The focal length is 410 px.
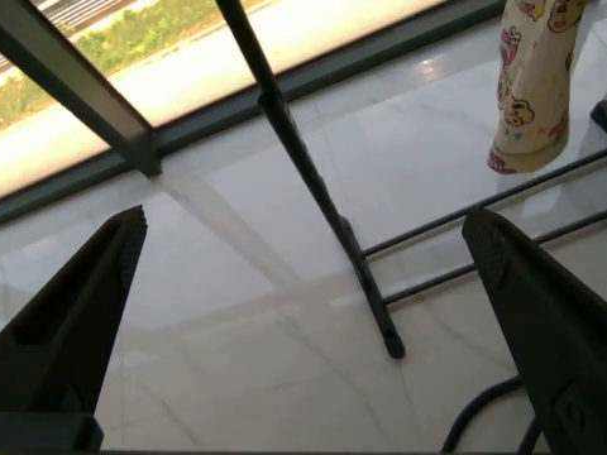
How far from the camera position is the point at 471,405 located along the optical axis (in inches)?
29.31

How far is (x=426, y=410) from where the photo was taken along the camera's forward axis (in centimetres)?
78.4

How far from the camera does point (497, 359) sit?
2.580ft

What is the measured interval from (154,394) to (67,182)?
23.06 inches

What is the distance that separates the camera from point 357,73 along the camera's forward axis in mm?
982

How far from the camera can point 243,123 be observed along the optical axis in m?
1.005

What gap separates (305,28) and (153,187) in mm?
523

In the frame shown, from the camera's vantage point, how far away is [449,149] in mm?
917

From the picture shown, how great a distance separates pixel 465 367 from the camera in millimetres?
796

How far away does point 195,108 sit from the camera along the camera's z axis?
100.1 centimetres

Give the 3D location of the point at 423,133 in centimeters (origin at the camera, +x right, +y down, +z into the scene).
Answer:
(26.0, -20.8, 93.4)

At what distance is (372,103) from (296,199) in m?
0.281

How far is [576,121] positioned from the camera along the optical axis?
917 millimetres

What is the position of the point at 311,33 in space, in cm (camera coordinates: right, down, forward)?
(1.6, -43.8, 93.2)

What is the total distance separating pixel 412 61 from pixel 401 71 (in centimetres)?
3.5

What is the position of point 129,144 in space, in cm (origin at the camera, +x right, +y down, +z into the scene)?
(-38.1, -18.1, 87.0)

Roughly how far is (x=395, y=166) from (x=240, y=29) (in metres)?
0.623

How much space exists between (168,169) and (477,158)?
2.359 feet
